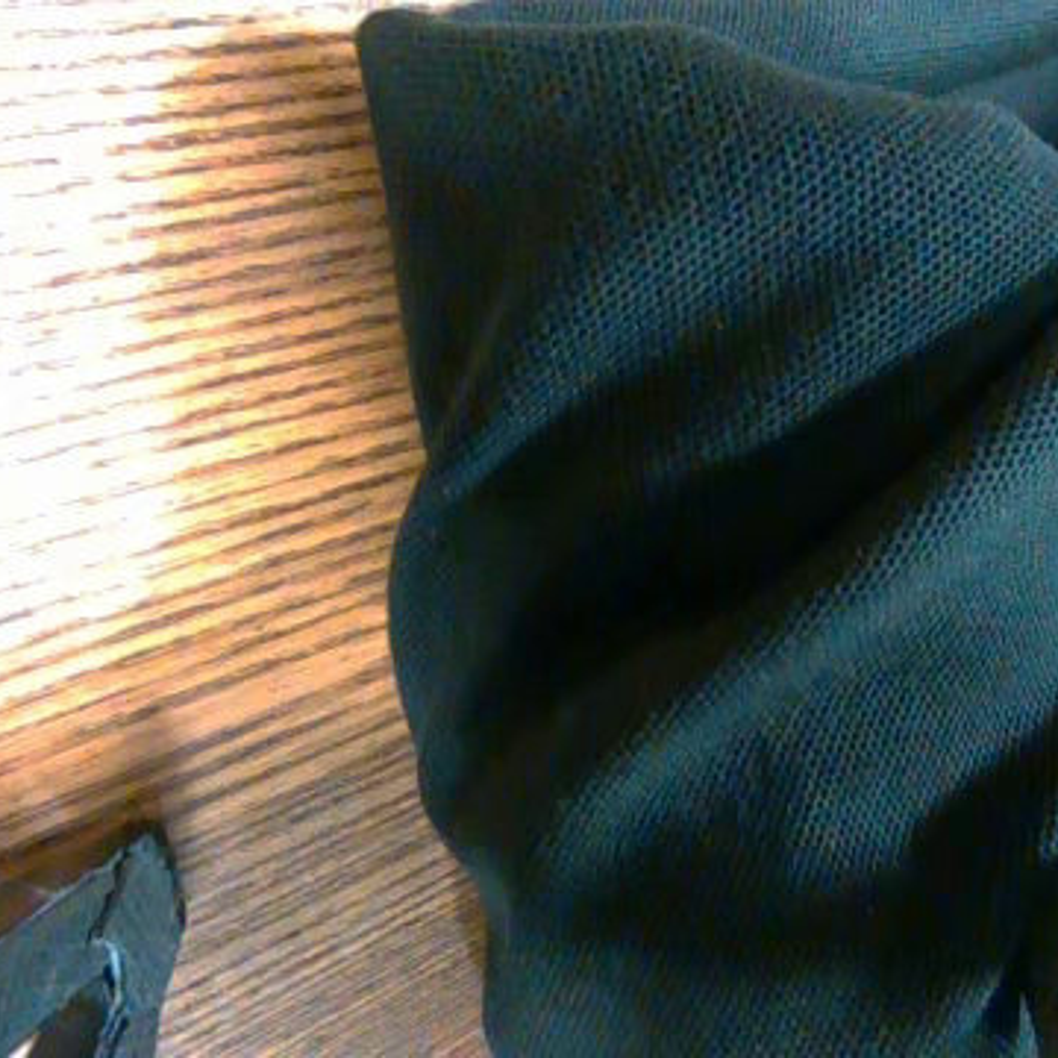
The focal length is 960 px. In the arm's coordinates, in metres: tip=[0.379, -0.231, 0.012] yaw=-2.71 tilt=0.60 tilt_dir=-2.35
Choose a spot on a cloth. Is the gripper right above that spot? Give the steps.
Cloth: pixel (959, 318)
Going straight down, the gripper lands at: (588, 869)
Offset right in the image ≈ 0.020 m
Offset up in the image ≈ 0.053 m
Image right, in the arm's axes = (cos(yaw), sin(yaw)) = (cos(-2.71), sin(-2.71)) = (-0.908, -0.418)
Image up, in the arm's axes = (-sin(yaw), cos(yaw)) = (0.418, -0.908)
Move = offset right · image right + offset up · image up = 0.020 · (-0.908, -0.418) + 0.053 · (0.418, -0.908) = (0.004, -0.056) m
New position = tip + move = (0.379, -0.231) + (0.004, -0.056) = (0.383, -0.287) m
Length of the move = √(0.004² + (-0.056)²) = 0.056 m
Lined up (within 0.02 m)? 0.056 ≥ 0.02, so no
